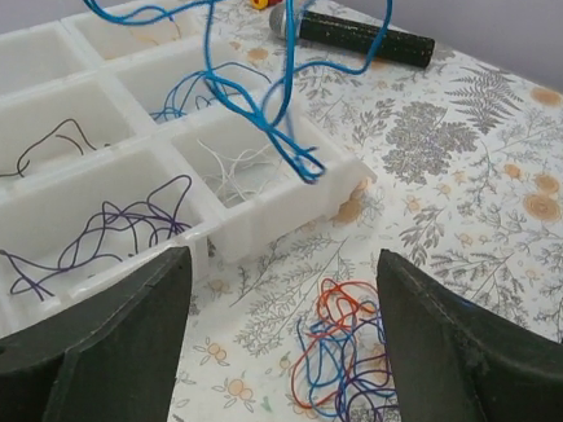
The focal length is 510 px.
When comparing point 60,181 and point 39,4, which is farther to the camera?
point 39,4

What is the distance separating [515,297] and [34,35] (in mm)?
572

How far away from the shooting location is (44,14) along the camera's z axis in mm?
686

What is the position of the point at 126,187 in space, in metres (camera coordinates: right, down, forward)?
(-0.140, -0.022, 0.459)

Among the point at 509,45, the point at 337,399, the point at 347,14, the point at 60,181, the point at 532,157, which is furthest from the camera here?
the point at 347,14

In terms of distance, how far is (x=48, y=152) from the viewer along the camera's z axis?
1.735ft

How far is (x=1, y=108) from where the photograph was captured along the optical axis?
473mm

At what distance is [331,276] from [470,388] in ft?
1.29

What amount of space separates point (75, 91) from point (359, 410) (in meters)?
0.40

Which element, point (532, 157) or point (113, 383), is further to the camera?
point (532, 157)

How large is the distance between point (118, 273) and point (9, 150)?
0.23 meters

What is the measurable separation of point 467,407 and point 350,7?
863 mm

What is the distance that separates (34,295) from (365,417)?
0.945 ft

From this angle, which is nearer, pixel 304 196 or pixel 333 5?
pixel 304 196

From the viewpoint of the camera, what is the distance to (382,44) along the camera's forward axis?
2.262 ft

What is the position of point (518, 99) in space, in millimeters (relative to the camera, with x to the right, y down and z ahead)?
(317, -150, 668)

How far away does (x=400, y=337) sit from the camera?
12.1 cm

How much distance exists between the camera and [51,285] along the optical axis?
1.435 feet

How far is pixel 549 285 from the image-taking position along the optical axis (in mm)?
474

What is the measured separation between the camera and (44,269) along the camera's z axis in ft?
1.46

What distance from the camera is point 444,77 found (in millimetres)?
690

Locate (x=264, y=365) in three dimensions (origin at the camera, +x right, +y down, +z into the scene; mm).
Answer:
(-13, 123, 408)

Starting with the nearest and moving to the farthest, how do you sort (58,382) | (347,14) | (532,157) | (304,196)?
(58,382)
(304,196)
(532,157)
(347,14)
